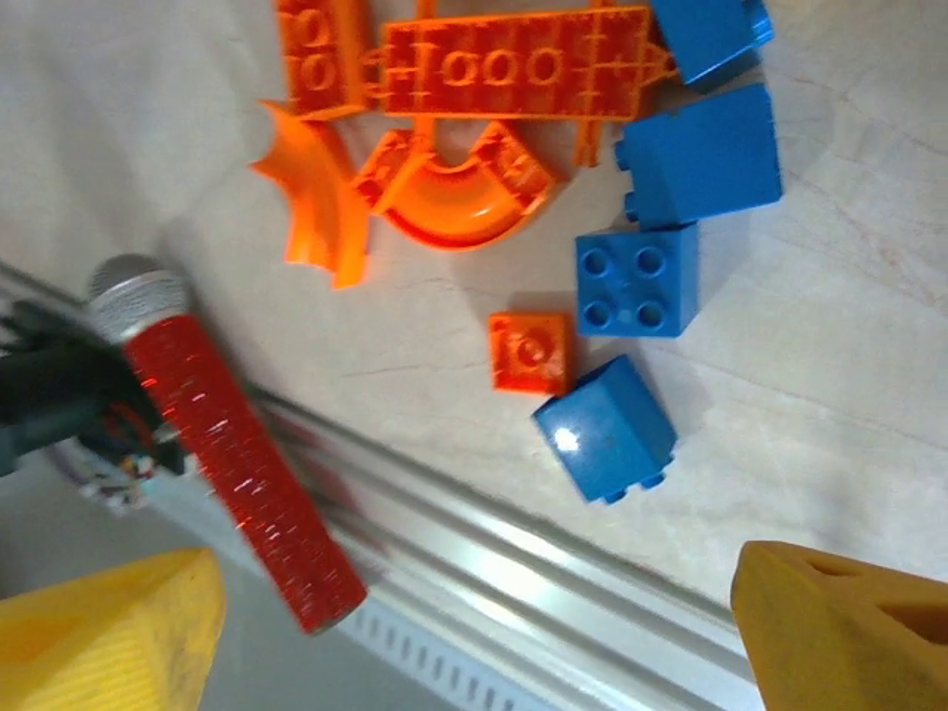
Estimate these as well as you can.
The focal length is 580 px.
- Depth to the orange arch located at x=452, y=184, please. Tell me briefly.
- 226 mm, roughly.
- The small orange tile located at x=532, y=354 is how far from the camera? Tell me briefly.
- Close to 230 mm.
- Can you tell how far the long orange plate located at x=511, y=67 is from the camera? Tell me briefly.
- 190 mm, roughly.
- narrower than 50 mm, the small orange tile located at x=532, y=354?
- Yes.
